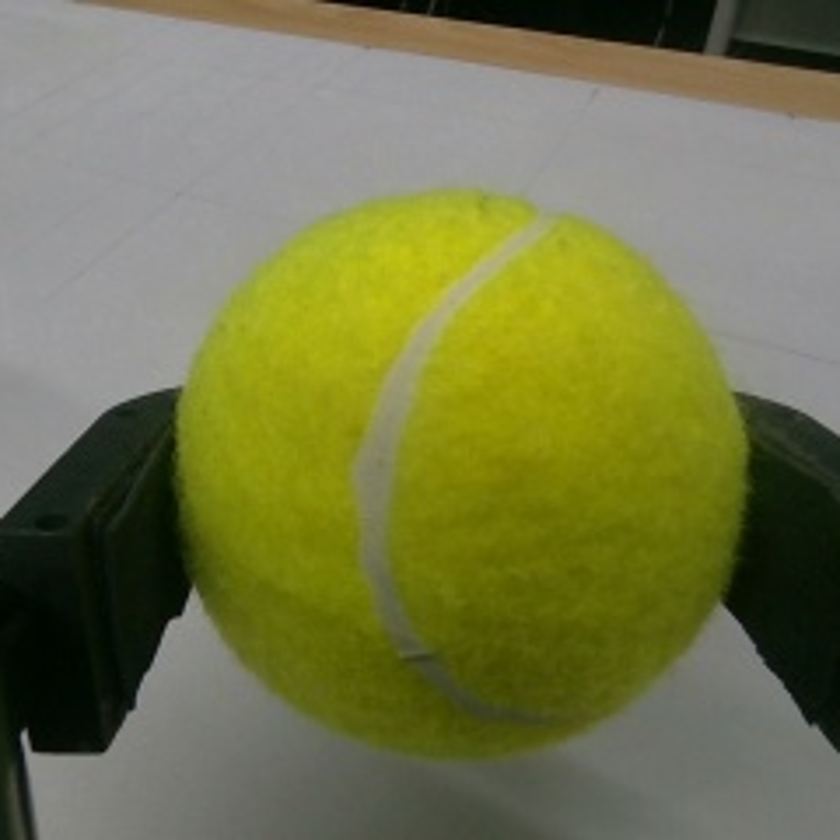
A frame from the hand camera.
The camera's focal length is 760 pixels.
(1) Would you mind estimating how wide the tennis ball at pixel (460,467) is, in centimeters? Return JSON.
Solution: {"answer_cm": 4.8}
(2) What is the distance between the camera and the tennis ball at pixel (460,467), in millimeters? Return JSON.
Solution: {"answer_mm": 53}
